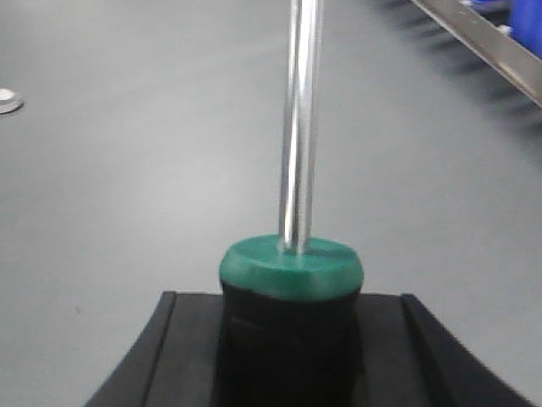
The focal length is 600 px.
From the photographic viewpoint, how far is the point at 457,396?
0.08 meters

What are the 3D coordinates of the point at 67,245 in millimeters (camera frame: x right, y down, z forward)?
(-556, 114, 1684)

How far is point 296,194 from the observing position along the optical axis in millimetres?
105

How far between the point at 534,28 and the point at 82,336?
4.152 feet

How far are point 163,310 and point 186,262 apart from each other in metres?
1.48

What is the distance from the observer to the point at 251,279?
9.8 cm

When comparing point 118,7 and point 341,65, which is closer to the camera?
point 341,65

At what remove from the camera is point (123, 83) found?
7.223 feet

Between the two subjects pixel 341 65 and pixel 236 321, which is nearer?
pixel 236 321

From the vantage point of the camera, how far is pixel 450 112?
70.45 inches

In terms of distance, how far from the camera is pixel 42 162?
1960 millimetres

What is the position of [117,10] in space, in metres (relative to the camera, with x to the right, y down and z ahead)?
(-0.664, -0.840, 2.612)

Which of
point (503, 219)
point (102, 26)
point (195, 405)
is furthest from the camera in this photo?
point (102, 26)

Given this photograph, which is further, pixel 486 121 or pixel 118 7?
pixel 118 7

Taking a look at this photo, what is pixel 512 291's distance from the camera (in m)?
1.34

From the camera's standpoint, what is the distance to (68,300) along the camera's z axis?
154.9cm

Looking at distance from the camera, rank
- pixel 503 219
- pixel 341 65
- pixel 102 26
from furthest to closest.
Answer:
pixel 102 26 > pixel 341 65 > pixel 503 219

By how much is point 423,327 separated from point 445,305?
1317mm

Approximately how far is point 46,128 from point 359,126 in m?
1.07

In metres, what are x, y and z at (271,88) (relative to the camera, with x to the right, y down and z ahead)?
(0.000, -0.394, 2.034)

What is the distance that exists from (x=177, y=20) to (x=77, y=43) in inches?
16.30

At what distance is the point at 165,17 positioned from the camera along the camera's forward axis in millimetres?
2503

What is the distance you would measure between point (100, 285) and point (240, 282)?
1.54 m
